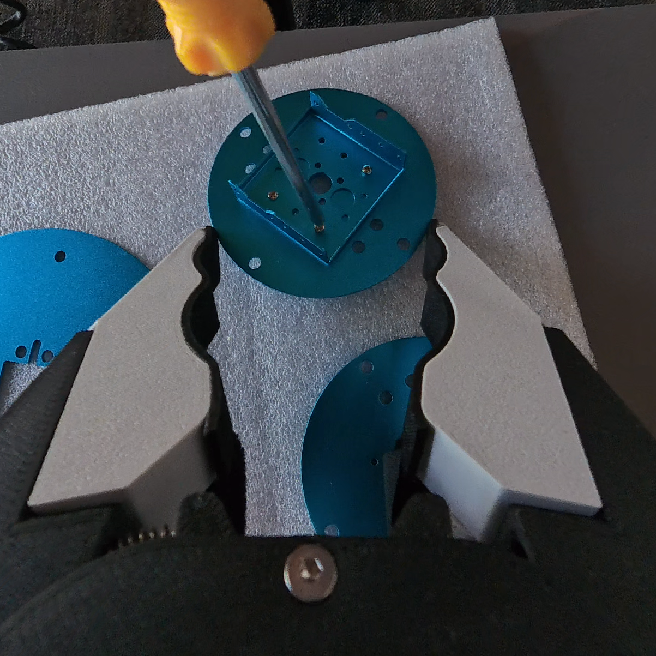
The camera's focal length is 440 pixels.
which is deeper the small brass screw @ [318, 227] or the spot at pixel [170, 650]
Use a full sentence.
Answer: Measured from the camera, the farther of the small brass screw @ [318, 227] and the spot at pixel [170, 650] is the small brass screw @ [318, 227].
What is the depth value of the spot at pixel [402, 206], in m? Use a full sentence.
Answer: In this image, the depth of the spot at pixel [402, 206] is roughly 0.140 m.
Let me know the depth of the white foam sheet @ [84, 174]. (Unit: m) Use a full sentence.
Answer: Relative to the camera, the white foam sheet @ [84, 174] sits at a depth of 0.162 m.
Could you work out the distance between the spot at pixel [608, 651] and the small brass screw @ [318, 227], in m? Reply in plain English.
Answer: Straight-line distance, the spot at pixel [608, 651] to the small brass screw @ [318, 227]: 0.113 m.
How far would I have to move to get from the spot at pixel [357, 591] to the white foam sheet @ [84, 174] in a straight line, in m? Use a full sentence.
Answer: In the real scene, the spot at pixel [357, 591] and the white foam sheet @ [84, 174] are separated by 0.171 m, point to point.
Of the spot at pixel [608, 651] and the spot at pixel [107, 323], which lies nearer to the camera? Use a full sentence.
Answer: Weighing the spot at pixel [608, 651] against the spot at pixel [107, 323] for camera distance, the nearer is the spot at pixel [608, 651].
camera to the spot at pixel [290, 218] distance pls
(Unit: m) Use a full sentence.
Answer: Relative to the camera, the spot at pixel [290, 218] sits at a depth of 0.139 m.
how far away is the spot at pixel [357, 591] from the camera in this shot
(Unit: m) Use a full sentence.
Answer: Relative to the camera, the spot at pixel [357, 591] sits at a depth of 0.053 m.
